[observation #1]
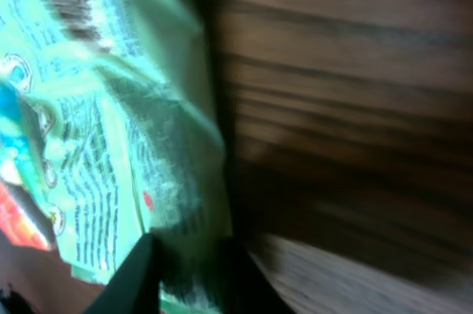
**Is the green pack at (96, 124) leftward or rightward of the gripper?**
Left for the green pack at (96, 124).

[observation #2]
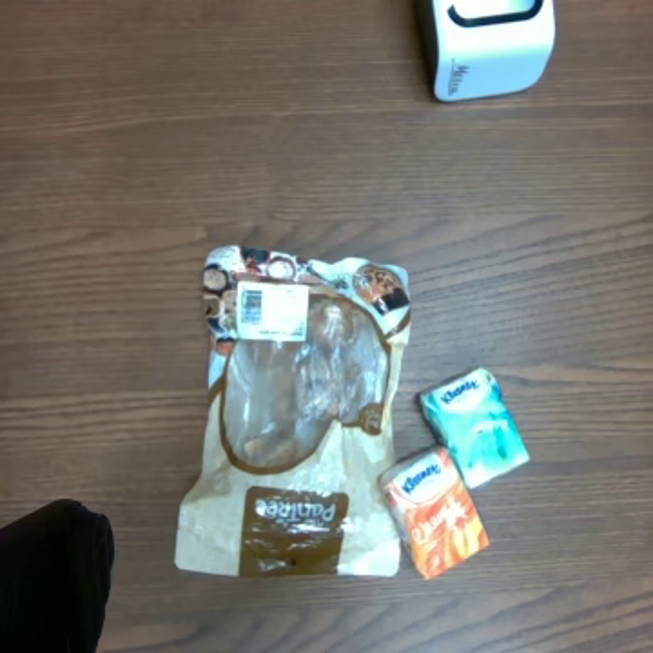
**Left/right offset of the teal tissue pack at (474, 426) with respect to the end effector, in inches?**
Roughly 2.4 inches to the right.

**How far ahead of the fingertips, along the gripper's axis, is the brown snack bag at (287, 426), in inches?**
That'd be 10.5 inches.

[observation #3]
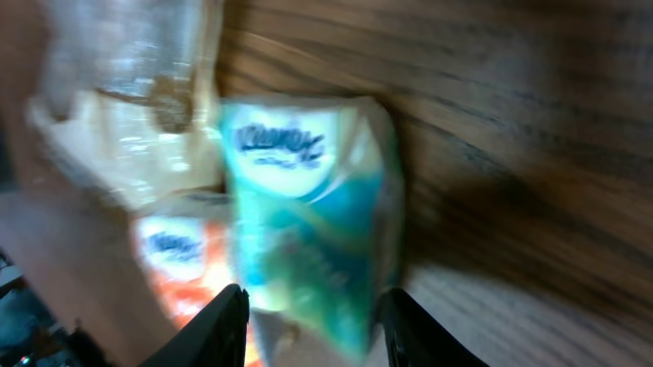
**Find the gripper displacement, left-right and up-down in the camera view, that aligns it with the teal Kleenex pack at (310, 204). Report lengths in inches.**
The offset is 0.1 inches to the left and 1.2 inches up.

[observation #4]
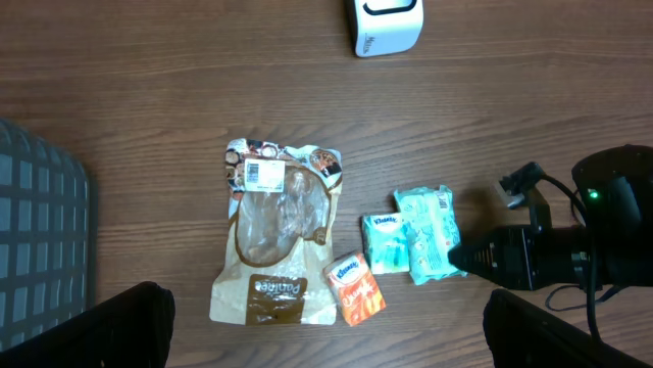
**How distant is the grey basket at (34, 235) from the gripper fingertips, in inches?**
12.7 inches.

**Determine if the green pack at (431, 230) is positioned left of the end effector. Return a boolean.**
False

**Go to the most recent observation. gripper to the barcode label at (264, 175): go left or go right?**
left

